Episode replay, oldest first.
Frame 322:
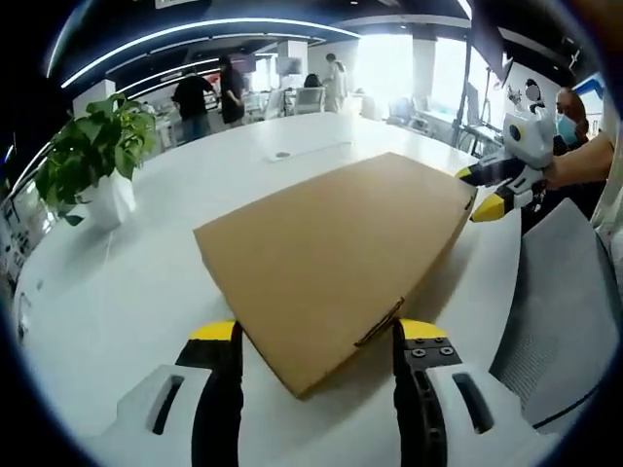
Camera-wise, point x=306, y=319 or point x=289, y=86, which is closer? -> point x=306, y=319
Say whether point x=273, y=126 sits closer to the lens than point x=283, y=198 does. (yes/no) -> no
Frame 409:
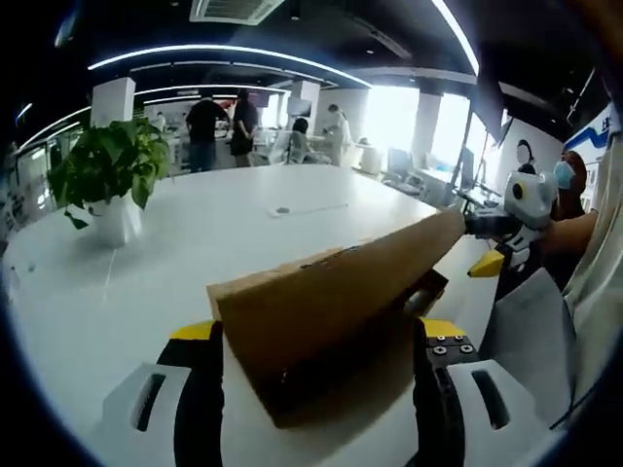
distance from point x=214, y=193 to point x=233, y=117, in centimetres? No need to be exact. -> approx. 221 cm
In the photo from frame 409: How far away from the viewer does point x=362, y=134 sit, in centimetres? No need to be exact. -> approx. 519 cm
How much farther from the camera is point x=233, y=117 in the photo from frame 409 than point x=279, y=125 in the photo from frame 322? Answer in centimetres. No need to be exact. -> 137 cm
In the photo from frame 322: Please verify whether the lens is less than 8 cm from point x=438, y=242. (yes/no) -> no
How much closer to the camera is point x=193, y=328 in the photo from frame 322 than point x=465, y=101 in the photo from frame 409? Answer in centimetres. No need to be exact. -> 291 cm
